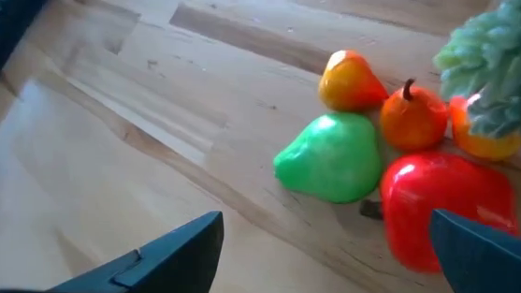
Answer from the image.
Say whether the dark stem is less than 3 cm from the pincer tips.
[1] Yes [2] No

2

